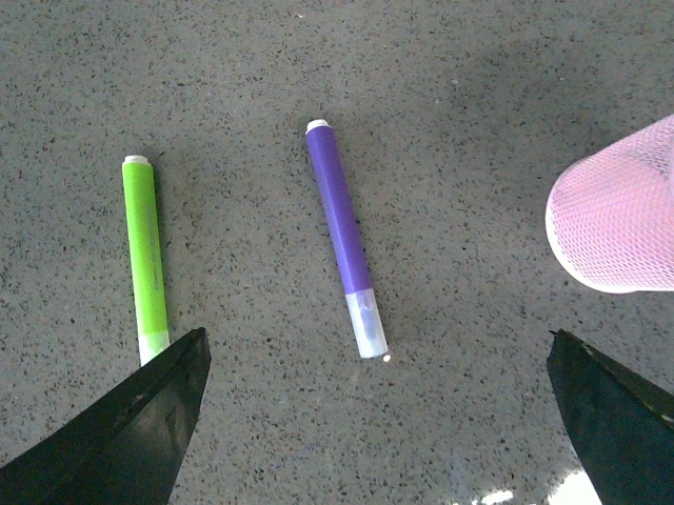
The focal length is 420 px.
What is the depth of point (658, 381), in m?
0.230
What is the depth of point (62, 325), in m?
0.225
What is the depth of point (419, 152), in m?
0.242
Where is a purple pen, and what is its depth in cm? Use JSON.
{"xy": [341, 243], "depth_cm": 22.4}
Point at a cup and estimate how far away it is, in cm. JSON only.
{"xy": [622, 221], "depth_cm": 18.0}
